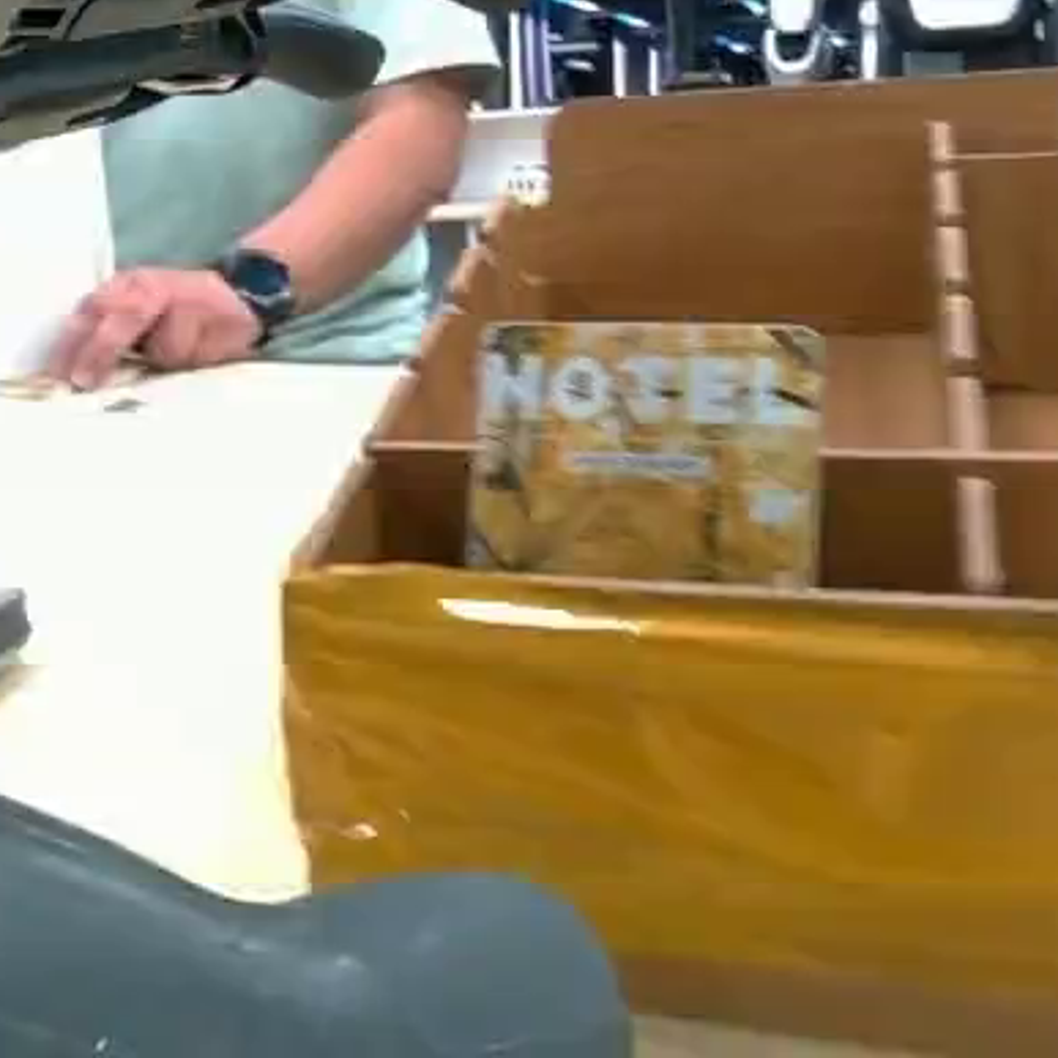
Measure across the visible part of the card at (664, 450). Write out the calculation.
Actual span ≈ 5.5 cm
Edge pixels: (478, 443), (819, 457)
Span in pixels = √((819 − 478)² + (457 − 443)²) = 341 px
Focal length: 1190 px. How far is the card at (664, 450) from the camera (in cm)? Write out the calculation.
Depth = focal length × actual span ÷ span in pixels = 1190 × 5.5 ÷ 341 = 19.2 cm
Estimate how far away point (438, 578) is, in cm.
17.6
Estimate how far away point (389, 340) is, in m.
1.033
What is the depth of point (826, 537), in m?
0.188
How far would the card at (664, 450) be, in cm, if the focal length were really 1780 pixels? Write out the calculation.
Depth = focal length × actual span ÷ span in pixels = 1780 × 5.5 ÷ 341 = 28.7 cm
